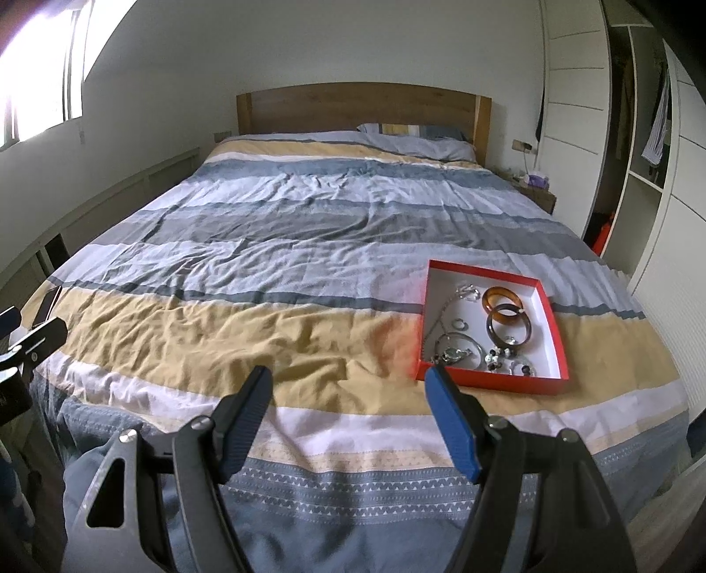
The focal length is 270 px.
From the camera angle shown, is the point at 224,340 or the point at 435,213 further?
the point at 435,213

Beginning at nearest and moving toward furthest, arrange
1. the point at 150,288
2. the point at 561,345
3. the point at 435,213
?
the point at 561,345, the point at 150,288, the point at 435,213

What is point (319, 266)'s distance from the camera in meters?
0.48

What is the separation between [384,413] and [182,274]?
444 millimetres

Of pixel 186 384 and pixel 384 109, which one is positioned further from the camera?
pixel 384 109

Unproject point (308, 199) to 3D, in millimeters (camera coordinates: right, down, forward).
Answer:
(-120, -289, 758)

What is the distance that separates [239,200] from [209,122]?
1.63m

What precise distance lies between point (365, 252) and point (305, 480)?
413mm

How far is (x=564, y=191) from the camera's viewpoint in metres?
1.32

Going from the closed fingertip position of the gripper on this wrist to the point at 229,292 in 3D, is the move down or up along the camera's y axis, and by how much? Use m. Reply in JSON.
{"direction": "up", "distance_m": 0.043}

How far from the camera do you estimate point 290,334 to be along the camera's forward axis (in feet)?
1.13

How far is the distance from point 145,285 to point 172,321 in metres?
0.16

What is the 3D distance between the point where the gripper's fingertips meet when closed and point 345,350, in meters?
0.20

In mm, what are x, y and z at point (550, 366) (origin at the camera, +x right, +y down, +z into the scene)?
(285, 98, 298)

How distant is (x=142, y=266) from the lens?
0.48 meters

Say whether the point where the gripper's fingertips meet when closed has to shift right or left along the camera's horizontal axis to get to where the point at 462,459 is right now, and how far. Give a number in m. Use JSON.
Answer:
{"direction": "right", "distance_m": 0.033}

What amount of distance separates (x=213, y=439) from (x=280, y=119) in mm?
2106

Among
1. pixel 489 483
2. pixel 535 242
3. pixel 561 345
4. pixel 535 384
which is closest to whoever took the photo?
pixel 489 483

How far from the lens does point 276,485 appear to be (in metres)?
0.20

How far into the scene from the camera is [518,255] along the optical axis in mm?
516

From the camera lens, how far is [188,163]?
1.75 m

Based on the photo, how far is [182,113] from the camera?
145.0 centimetres

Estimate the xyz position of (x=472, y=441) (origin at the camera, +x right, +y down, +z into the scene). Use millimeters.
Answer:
(36, 42, 65)

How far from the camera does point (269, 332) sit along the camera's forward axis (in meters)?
0.35

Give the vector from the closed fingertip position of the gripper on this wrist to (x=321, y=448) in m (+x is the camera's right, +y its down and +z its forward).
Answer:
(-0.029, 0.109, 0.103)

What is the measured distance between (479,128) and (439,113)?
31.0cm

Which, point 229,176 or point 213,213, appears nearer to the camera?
point 213,213
